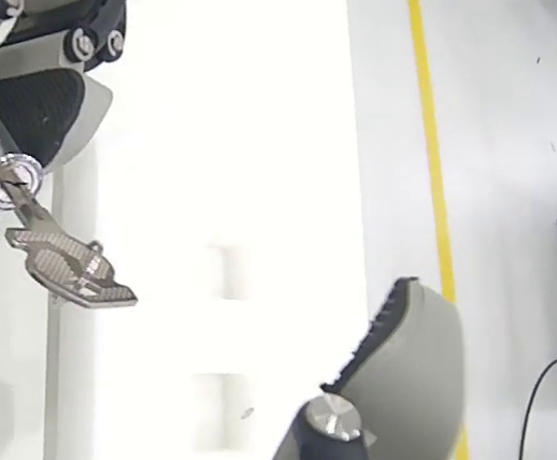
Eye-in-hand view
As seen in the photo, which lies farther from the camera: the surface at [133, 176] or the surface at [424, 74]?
The surface at [424, 74].
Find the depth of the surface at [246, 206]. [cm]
Approx. 36.5 centimetres.
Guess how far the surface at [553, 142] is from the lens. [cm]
Approx. 308.1 centimetres.
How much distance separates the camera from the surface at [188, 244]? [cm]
Approx. 31.6 centimetres.
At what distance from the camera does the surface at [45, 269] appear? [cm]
Approx. 10.8 centimetres.
